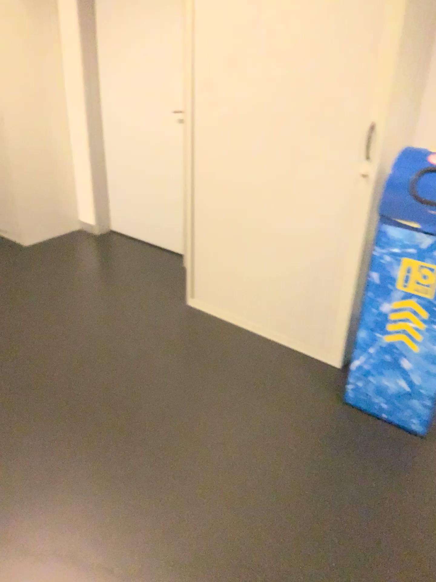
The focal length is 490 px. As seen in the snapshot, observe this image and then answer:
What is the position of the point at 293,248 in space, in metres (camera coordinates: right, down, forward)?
(0.36, -0.18, 2.35)

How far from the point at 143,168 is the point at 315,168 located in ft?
5.73

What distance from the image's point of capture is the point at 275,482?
1784 millimetres

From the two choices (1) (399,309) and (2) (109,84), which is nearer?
(1) (399,309)

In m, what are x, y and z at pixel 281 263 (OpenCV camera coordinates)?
(0.32, -0.10, 2.42)

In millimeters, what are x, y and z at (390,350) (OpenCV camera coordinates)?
(693, 261, 1954)

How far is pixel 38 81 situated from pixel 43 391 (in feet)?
7.32

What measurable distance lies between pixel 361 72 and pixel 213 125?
0.76 m

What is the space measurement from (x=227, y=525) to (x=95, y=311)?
156cm

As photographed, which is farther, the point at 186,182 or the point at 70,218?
the point at 70,218

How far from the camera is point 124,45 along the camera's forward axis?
128 inches

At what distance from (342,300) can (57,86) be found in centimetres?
255

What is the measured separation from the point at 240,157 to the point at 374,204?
69cm

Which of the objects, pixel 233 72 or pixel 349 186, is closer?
pixel 349 186

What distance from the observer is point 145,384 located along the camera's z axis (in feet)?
7.41

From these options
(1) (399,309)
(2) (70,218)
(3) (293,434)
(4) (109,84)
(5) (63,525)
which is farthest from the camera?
(2) (70,218)

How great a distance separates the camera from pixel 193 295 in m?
2.89

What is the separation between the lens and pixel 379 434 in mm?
2027

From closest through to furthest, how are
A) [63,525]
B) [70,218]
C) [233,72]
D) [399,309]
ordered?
1. [63,525]
2. [399,309]
3. [233,72]
4. [70,218]

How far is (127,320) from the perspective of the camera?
275cm

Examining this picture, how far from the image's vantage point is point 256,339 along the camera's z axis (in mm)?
2635

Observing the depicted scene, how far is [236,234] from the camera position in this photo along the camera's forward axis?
8.32ft

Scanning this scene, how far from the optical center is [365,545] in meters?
1.57
